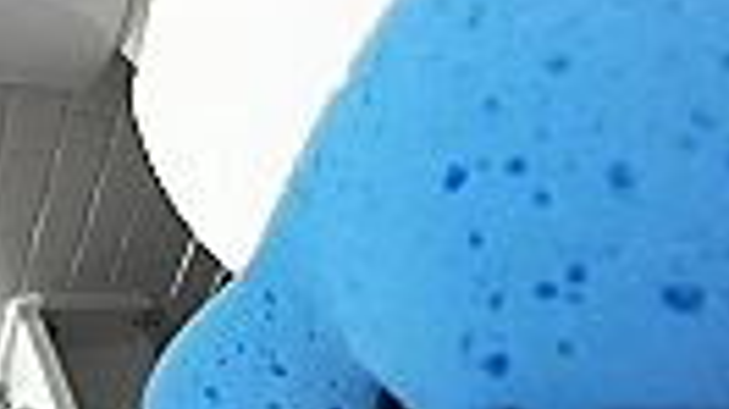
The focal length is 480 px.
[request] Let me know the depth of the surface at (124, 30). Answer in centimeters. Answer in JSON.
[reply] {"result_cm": 54.8}
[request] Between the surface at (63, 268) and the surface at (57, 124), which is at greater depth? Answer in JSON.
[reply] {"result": "surface at (63, 268)"}
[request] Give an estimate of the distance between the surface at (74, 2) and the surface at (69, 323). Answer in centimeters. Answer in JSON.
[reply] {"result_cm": 69.7}
